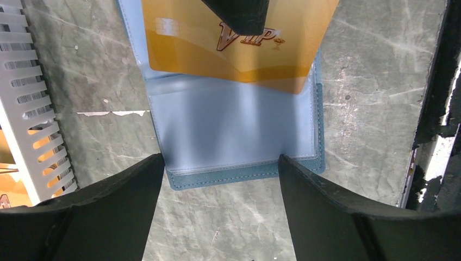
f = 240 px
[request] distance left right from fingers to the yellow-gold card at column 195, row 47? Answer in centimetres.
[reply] 1.1 cm to the left.
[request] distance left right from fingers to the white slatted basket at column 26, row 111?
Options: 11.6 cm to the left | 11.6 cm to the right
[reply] 11.6 cm to the left
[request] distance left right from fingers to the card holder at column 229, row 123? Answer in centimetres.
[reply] 0.6 cm to the right.
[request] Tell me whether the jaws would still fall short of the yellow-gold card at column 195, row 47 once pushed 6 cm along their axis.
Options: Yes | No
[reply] No
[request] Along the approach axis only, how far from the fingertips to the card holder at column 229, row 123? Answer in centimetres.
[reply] 1.2 cm.
